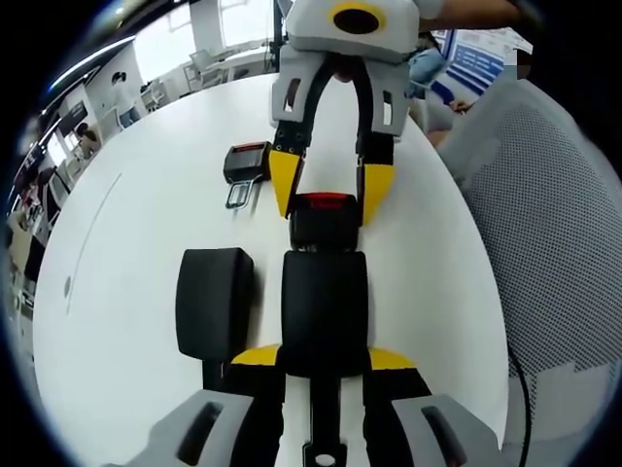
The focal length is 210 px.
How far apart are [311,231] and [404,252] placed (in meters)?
0.083

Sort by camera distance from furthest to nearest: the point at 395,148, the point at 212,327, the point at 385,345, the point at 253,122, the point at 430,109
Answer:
the point at 430,109 > the point at 253,122 > the point at 395,148 > the point at 385,345 > the point at 212,327

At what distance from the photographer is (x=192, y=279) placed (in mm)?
121

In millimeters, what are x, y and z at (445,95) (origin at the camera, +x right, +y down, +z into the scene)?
(1170, -1409, 1232)

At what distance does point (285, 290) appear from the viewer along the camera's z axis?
11.4cm

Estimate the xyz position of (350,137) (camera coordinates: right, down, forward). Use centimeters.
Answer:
(4.2, -14.8, 24.5)

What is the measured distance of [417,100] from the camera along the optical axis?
76.5 centimetres

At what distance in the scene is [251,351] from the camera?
9.2 centimetres

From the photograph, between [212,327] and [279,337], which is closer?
[212,327]

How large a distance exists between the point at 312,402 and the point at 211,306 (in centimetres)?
8.5

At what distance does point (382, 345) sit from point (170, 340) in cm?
17.2

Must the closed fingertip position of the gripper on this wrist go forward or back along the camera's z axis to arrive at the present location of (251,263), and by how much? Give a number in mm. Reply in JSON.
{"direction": "forward", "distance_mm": 29}

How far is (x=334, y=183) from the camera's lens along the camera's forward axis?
202 mm

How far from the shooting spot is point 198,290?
118 millimetres

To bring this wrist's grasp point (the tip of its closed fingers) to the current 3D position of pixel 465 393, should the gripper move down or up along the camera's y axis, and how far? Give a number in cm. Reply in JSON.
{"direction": "down", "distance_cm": 6.1}

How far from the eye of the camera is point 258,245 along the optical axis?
170 mm

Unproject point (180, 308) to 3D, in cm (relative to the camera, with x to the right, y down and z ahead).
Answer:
(-9.4, 4.1, 11.2)

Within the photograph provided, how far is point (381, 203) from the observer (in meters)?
0.190

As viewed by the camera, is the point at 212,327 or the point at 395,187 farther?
the point at 395,187

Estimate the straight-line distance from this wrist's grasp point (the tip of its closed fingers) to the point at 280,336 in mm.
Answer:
37

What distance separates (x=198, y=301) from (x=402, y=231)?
17.3 centimetres

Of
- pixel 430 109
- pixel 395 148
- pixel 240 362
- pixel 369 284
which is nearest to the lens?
pixel 240 362

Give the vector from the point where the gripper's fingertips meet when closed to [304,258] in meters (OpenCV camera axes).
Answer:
(-0.012, -0.053, 0.005)

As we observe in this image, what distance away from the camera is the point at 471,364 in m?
0.116

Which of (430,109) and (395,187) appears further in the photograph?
(430,109)

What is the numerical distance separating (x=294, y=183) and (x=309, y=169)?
0.259 feet

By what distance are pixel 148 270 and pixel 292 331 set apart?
17.2 cm
